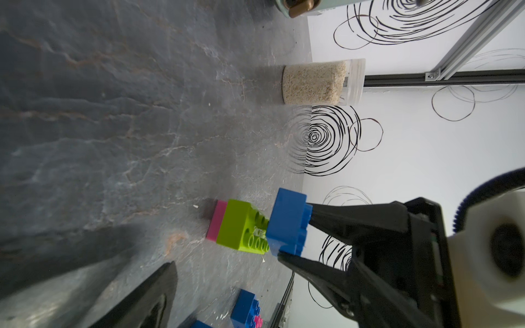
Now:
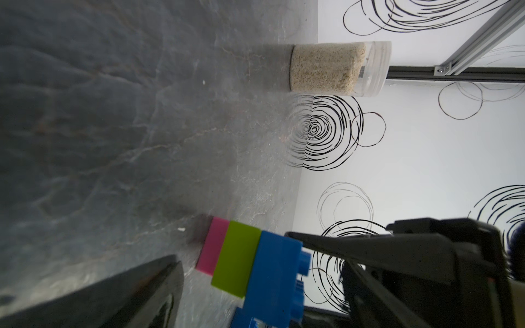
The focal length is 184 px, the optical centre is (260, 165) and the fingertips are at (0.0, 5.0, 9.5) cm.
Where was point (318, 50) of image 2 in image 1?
[305, 69]
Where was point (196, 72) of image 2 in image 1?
[204, 98]
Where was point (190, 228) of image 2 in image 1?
[202, 207]
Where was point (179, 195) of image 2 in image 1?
[194, 181]
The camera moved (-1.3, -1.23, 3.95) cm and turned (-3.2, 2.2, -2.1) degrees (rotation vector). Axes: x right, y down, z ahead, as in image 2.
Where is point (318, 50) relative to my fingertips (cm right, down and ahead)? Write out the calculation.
Same point in image 1: (305, 69)
Lens distortion: small, but non-square pixels can throw off triangulation
Estimated depth ~ 24.8 cm
Right of the camera ~ 7.8 cm
Down from the camera ~ -14.7 cm
From the fingertips = (right, down, depth) - fingertips = (7.8, -14.7, 24.8) - (0.0, 5.0, 9.5) = (7.8, -19.7, 15.3) cm
Is that point where the fingertips would close? no
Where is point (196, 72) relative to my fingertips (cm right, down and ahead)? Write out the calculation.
Same point in image 1: (204, 98)
Lens distortion: small
Corrected for the turn = (204, 98) rotated by (3.2, -2.2, 2.1) degrees = (198, 83)
Shift in y = 83 - 72 = 11 px
Pixels from centre = 83 - 165 = -82 px
Depth = (focal length * move down - pixels from centre * move ahead) / shift = (184 * (-1.23) - (-82) * 3.95) / 11 = (-226.32 - (-323.9)) / 11 = 97.58 / 11 = 8.9 cm
Right of the camera ~ -3.1 cm
Down from the camera ~ -4.3 cm
From the fingertips = (right, down, depth) - fingertips = (-3.1, -4.3, 8.9) - (0.0, 5.0, 9.5) = (-3.1, -9.3, -0.6) cm
Is that point where the fingertips would close? no
